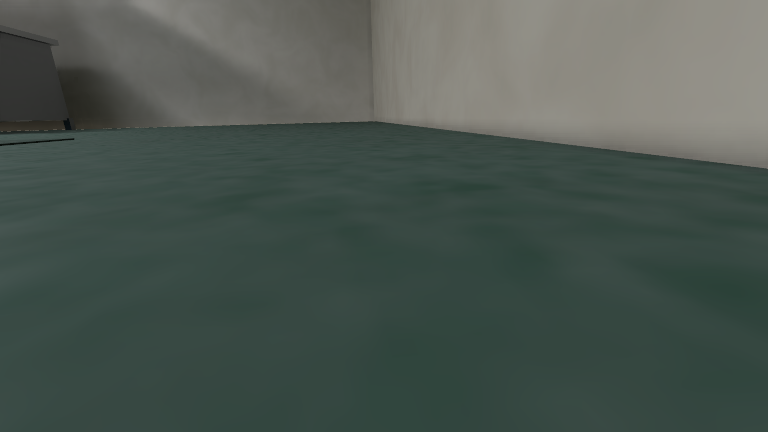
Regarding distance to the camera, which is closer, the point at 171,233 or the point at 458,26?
the point at 171,233

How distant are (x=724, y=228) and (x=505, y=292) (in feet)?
0.446

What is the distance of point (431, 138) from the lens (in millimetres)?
851

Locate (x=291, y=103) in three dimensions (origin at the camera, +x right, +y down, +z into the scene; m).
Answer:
(-1.150, -1.399, 4.273)

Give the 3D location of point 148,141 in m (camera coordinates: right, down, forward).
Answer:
(-0.717, -0.227, 1.046)

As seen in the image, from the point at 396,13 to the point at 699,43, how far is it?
2.275m

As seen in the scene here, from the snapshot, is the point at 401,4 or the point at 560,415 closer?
the point at 560,415

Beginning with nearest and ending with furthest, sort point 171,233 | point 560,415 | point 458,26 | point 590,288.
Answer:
1. point 560,415
2. point 590,288
3. point 171,233
4. point 458,26

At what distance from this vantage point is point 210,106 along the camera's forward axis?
418.0cm

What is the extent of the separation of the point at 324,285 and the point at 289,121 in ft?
14.878

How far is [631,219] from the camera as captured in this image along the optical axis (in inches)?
7.15

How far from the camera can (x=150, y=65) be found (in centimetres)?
399.1

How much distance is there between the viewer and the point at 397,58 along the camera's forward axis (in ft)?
7.766

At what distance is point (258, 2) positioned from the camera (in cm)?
393.8

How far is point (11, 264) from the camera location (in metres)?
0.144

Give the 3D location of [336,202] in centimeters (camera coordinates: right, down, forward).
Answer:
(-3.2, -0.9, 23.4)

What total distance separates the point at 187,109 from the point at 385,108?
2.597 m

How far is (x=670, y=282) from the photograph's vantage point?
0.376 feet

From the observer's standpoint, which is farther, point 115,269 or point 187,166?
point 187,166

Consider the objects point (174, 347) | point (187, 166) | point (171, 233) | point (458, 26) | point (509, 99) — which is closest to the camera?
point (174, 347)

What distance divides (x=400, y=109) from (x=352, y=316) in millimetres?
2388

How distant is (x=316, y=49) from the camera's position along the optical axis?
413.8 cm

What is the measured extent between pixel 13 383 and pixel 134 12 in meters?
5.169
